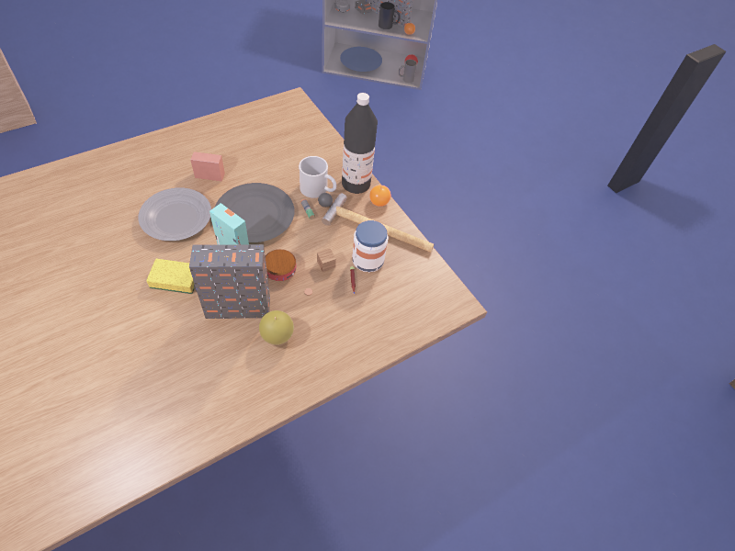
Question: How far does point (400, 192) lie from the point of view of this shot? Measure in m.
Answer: 2.72 m

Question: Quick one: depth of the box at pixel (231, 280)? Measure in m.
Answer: 1.23 m

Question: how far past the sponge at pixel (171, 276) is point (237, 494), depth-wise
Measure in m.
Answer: 0.47 m

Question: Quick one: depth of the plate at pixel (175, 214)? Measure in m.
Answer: 1.54 m

